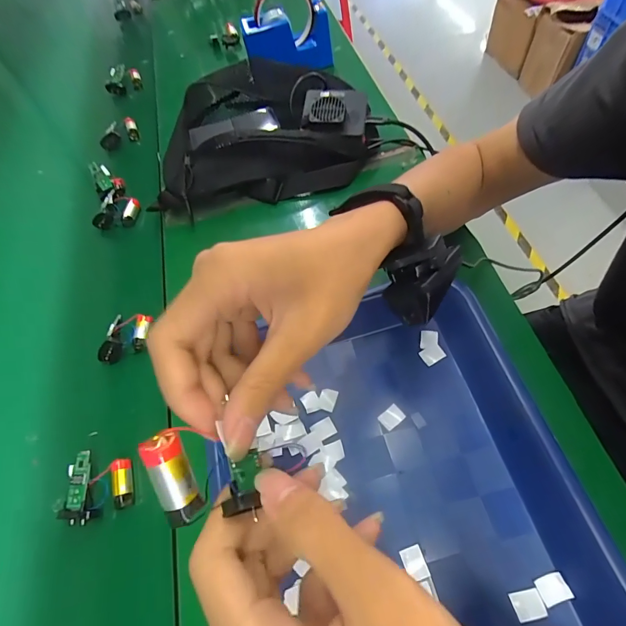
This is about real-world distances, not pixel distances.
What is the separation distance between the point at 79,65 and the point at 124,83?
0.298m

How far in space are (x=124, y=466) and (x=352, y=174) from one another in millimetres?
396

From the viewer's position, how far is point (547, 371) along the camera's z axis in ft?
1.339

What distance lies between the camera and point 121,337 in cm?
40.0

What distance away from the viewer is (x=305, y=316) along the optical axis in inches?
6.87

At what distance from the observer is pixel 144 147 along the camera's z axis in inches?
23.72

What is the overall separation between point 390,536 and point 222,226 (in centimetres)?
39.6

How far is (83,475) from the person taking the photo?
31.7cm

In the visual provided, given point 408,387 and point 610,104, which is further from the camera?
point 408,387

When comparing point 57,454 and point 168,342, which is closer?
point 168,342

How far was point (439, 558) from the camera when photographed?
0.887 feet

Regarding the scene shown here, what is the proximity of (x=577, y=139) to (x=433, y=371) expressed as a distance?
20.5 cm

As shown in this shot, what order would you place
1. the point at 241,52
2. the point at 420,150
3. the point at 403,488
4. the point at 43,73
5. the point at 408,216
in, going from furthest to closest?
the point at 43,73
the point at 241,52
the point at 420,150
the point at 403,488
the point at 408,216

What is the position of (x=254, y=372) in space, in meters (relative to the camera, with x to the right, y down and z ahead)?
(-0.026, 0.027, 0.171)

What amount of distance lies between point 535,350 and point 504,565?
226 mm

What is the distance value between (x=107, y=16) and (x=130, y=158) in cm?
46.2

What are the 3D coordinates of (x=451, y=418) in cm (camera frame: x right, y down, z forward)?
(11.7, 8.9, 32.1)

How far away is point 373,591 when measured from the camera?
0.390 ft

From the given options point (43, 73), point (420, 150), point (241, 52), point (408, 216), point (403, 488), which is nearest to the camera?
point (408, 216)

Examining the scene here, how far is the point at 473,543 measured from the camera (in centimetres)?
27.4

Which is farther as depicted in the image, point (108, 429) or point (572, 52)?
point (572, 52)

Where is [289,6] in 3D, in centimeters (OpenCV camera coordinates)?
(-3.5, -46.4, 57.7)

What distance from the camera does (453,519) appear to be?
28.3 centimetres
